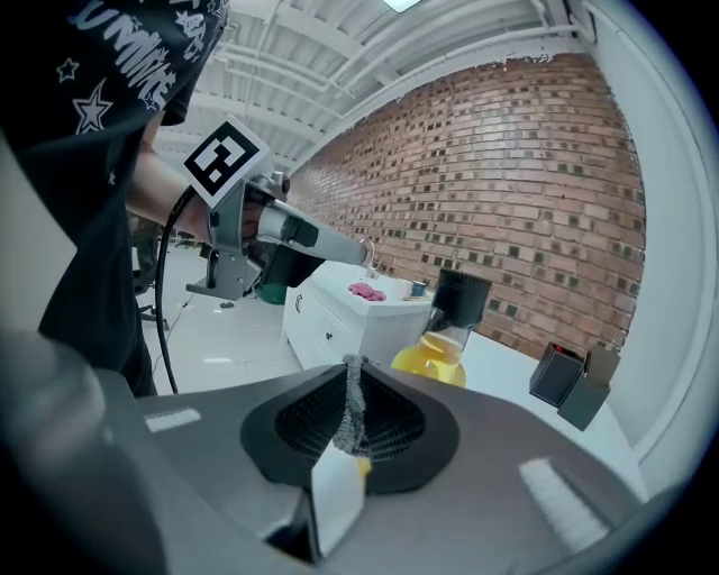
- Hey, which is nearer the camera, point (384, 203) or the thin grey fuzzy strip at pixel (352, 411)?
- the thin grey fuzzy strip at pixel (352, 411)
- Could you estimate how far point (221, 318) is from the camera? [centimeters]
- 124.9 cm
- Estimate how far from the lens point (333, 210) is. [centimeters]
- 173.7 cm
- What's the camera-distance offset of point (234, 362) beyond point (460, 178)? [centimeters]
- 15.7 cm
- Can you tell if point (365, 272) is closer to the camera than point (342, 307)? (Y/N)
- N
